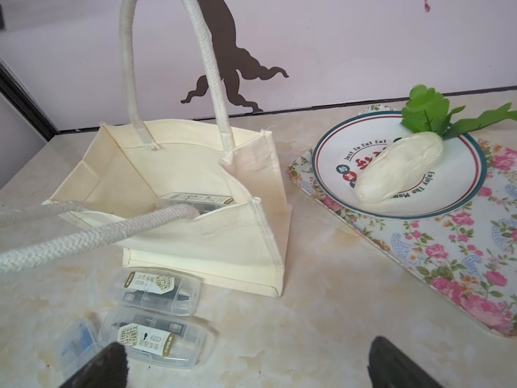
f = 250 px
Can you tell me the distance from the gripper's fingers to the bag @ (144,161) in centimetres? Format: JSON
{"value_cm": 30.3}
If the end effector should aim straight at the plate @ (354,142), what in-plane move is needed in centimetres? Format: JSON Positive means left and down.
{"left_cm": -16.3, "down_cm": -0.7}
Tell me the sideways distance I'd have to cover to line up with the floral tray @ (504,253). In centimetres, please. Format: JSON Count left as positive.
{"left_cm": -26.3}
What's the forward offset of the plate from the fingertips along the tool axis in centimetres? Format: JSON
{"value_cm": 33.3}
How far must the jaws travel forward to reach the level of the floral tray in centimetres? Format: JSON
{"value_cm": 15.1}
